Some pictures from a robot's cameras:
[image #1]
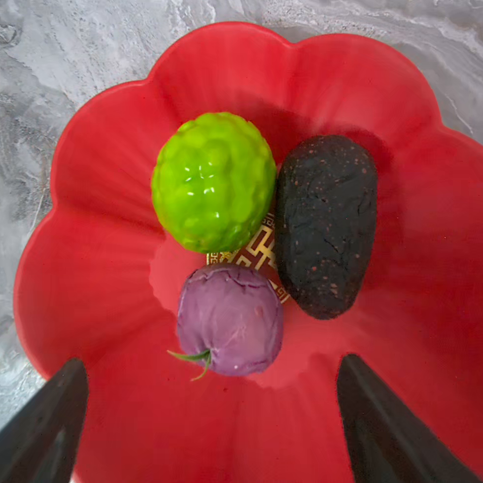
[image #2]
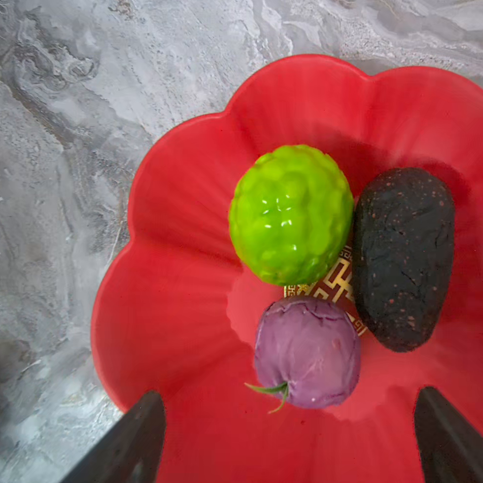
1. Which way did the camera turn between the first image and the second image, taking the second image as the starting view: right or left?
Right.
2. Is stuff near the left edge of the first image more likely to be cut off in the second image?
No.
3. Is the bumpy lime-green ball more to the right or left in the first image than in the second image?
Left.
